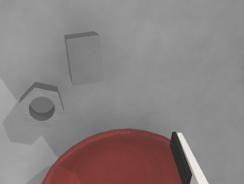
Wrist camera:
### which is deeper the surface at (225, 11) or the surface at (35, 26)
The surface at (225, 11)

### which is deeper the nut seen at (38, 117) or the surface at (225, 64)
The surface at (225, 64)

### which is deeper the surface at (99, 29) or the surface at (219, 68)
The surface at (219, 68)

### What's the z-distance of the surface at (154, 152) from the camera? No need to be exact. Don't use digits.
Twelve inches

### The surface at (140, 108) — depth? No need to be exact. Don't use digits.
Twelve inches

### Can you estimate how far the surface at (219, 68) is from the nut seen at (38, 117)? No need to be exact. Don't use digits.
Eight inches

